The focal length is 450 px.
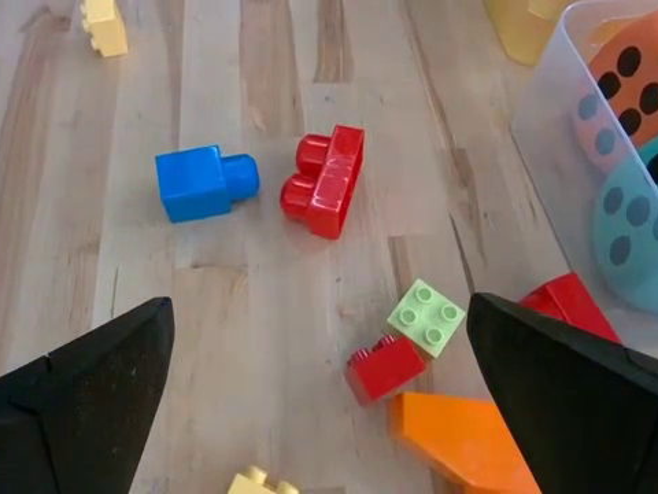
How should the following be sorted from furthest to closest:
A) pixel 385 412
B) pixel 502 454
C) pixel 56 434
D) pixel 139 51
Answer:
pixel 139 51, pixel 385 412, pixel 502 454, pixel 56 434

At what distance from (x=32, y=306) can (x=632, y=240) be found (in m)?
0.331

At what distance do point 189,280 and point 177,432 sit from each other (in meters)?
0.083

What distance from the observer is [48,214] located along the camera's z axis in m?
0.266

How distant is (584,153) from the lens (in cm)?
25.6

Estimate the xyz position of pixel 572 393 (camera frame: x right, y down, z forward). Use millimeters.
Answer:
(40, 24, 78)

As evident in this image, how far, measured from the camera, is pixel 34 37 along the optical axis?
32.6cm

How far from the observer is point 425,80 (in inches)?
13.47

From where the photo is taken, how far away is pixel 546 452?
85 millimetres

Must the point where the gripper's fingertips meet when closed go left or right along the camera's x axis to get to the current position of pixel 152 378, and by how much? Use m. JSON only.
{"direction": "left", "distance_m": 0.037}

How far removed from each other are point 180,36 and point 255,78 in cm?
7.5

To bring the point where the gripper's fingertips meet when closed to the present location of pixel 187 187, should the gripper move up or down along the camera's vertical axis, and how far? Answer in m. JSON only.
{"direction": "up", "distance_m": 0.052}

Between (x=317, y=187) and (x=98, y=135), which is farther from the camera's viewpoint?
(x=98, y=135)

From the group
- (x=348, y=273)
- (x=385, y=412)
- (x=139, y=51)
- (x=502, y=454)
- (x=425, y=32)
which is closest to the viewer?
(x=502, y=454)

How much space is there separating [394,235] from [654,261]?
13.1cm

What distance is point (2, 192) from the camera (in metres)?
0.269

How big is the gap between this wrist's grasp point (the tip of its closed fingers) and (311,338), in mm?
147

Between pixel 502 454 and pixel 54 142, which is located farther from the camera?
pixel 54 142

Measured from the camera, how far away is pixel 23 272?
24.9 cm

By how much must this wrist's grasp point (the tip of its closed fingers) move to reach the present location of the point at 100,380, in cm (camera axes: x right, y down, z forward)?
(-3.8, 0.4, -4.1)

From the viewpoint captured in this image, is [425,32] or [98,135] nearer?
[98,135]

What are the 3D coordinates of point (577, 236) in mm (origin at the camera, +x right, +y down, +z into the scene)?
(153, -6, 289)

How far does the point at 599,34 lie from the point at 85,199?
13.42 inches

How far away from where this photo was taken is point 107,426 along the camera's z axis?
0.071m

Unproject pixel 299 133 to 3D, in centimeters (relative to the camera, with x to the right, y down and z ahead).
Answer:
(-2.1, -7.9, 31.1)

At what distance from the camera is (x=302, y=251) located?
274 mm

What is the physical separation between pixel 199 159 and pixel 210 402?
13.7cm
